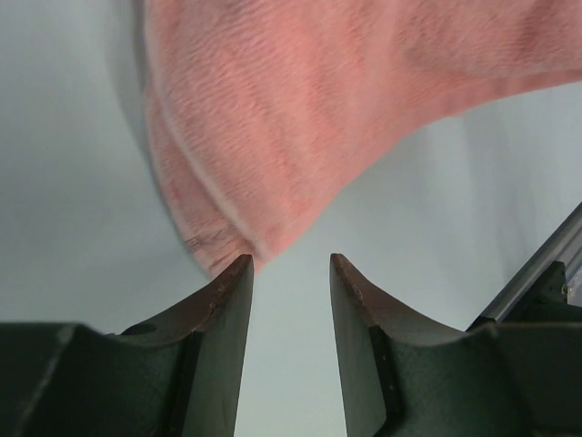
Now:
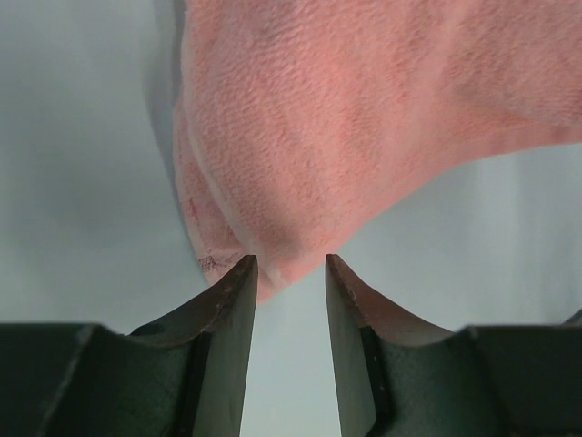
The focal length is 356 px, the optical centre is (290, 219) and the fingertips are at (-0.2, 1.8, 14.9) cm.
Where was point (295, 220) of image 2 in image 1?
[275, 189]
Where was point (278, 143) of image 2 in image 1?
[253, 112]
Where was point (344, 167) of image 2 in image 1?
[314, 134]
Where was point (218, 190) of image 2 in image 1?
[200, 166]
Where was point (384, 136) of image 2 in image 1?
[347, 100]
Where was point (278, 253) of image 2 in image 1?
[263, 223]
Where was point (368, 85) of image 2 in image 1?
[328, 51]
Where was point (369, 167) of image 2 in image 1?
[337, 133]
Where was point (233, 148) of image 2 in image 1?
[211, 122]
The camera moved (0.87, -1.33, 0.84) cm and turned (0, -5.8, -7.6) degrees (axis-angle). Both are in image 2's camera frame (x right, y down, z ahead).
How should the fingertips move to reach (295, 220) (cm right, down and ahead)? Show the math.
Match in image 1: (275, 189)
Lens distortion: small
Without the rotation = (275, 189) rotated by (0, 5.8, 7.6) degrees = (315, 190)
Parallax in y = 190 − 220 = -30 px
Pixels from centre = 190 − 219 = -29 px
Depth = (focal length × move down − pixels from centre × move ahead) ÷ parallax = (356 × (-1.33) − (-29) × 0.84) ÷ (-30) = (-473.48 − (-24.36)) ÷ (-30) = -449.12 ÷ (-30) = 15.0 cm
Right of the camera = (x − centre x) × depth ÷ focal length = (295 − 290) × 15.0 ÷ 356 = 0.2 cm
Down from the camera = (y − centre y) × depth ÷ focal length = (220 − 219) × 15.0 ÷ 356 = 0.0 cm
Offset = (right, down, depth) − fingertips = (0.2, 0.0, 15.0) − (-0.2, 1.8, 14.9) = (0.4, -1.8, 0.1) cm
If I closed now, would that point be between the fingertips? maybe
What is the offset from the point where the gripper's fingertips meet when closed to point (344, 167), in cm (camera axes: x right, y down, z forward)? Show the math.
Match in image 1: (314, 134)
Lens distortion: small
Without the rotation = (314, 134) rotated by (0, 5.8, 7.6) degrees = (362, 139)
Parallax in y = 139 − 167 = -28 px
Pixels from centre = 139 − 219 = -80 px
Depth = (focal length × move down − pixels from centre × move ahead) ÷ parallax = (356 × (-1.33) − (-80) × 0.84) ÷ (-28) = (-473.48 − (-67.2)) ÷ (-28) = -406.28 ÷ (-28) = 14.5 cm
Right of the camera = (x − centre x) × depth ÷ focal length = (344 − 290) × 14.5 ÷ 356 = 2.2 cm
Down from the camera = (y − centre y) × depth ÷ focal length = (167 − 219) × 14.5 ÷ 356 = -2.1 cm
Offset = (right, down, depth) − fingertips = (2.2, -2.1, 14.5) − (-0.2, 1.8, 14.9) = (2.4, -3.9, -0.4) cm
If I closed now, would that point be between the fingertips? no
